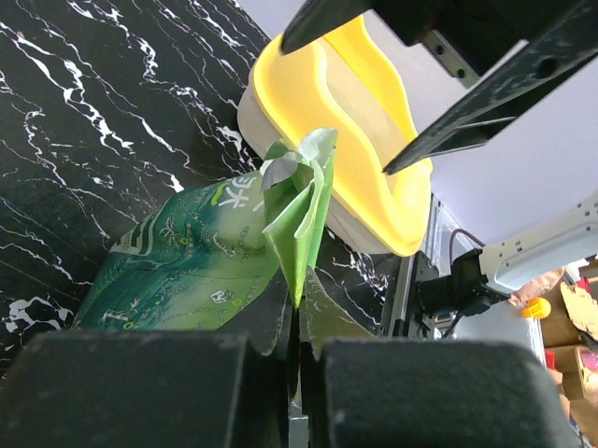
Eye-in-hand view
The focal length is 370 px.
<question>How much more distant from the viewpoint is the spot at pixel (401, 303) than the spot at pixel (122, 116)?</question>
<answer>The spot at pixel (401, 303) is farther by 220mm.</answer>
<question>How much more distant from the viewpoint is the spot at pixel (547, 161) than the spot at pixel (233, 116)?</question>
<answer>The spot at pixel (547, 161) is farther by 220mm.</answer>
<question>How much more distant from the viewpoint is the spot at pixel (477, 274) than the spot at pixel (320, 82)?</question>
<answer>The spot at pixel (477, 274) is farther by 134mm.</answer>
